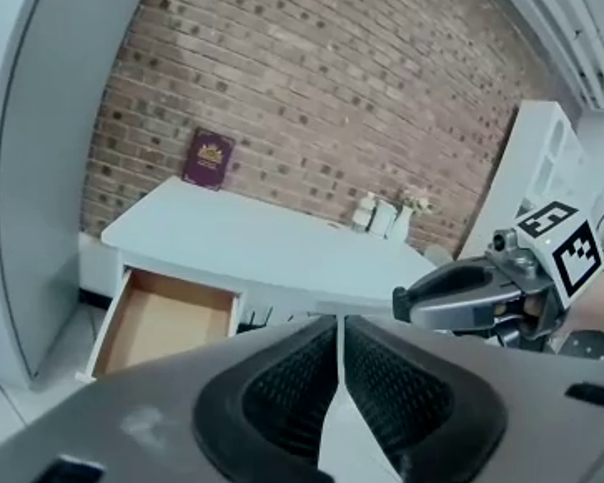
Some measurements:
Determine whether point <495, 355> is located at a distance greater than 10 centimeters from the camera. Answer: no
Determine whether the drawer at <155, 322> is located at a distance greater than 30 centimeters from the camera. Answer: yes
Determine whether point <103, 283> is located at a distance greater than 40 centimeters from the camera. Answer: yes
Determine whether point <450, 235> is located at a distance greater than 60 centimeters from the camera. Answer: yes
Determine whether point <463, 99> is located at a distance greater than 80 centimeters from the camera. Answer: yes
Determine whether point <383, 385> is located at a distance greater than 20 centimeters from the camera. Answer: no
